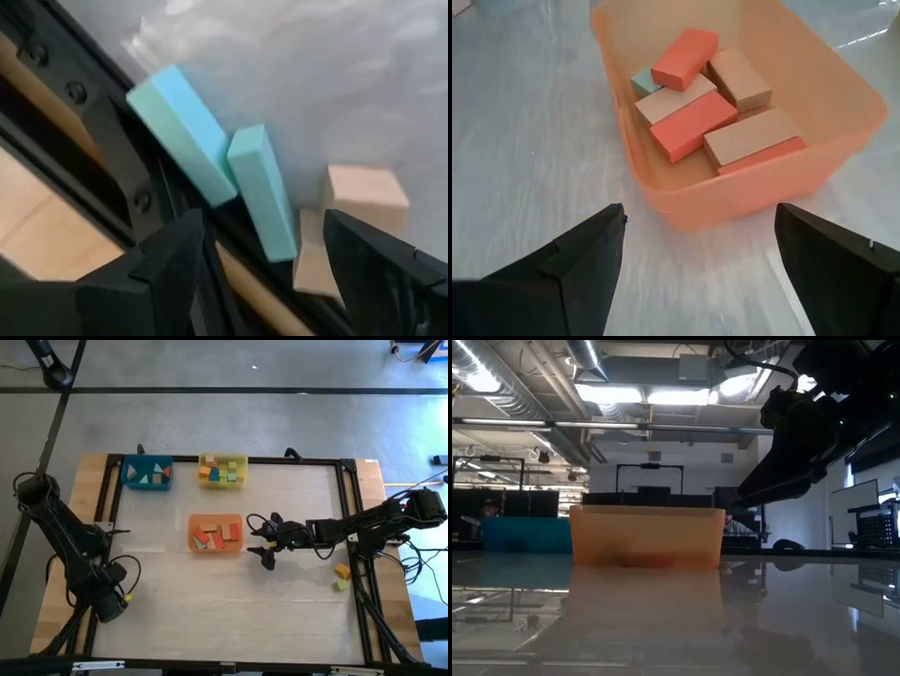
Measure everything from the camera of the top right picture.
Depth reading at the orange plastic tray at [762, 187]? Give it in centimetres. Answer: 15.7 centimetres
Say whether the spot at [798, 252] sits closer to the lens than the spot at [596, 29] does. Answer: yes
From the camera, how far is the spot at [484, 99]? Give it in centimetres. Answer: 29.2 centimetres
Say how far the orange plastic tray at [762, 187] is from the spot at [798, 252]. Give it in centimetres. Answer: 7.0 centimetres
